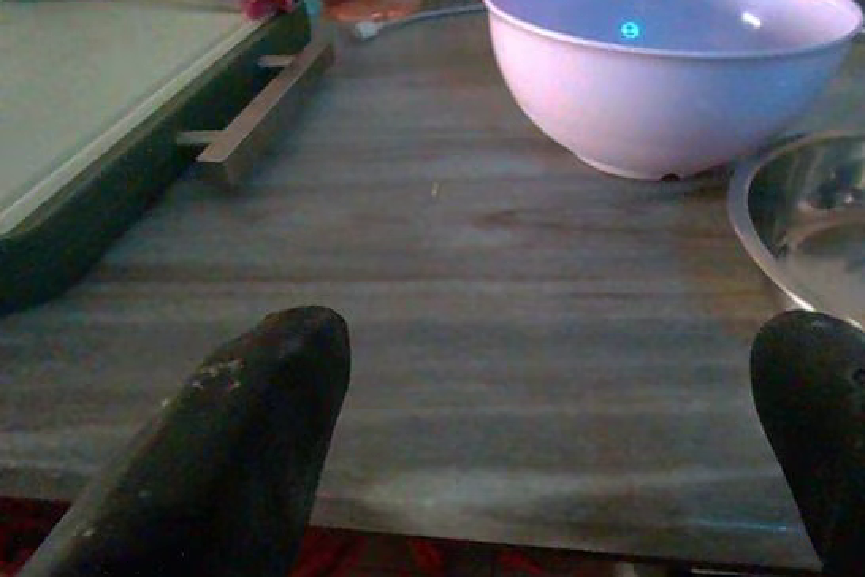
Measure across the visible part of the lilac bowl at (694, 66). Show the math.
Physical span ≈ 12.1 cm
Edges: (499, 66), (838, 66)
Apparent span = 838 - 499 = 339 px
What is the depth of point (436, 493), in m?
0.158
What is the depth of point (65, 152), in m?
0.232
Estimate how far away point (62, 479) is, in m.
0.162
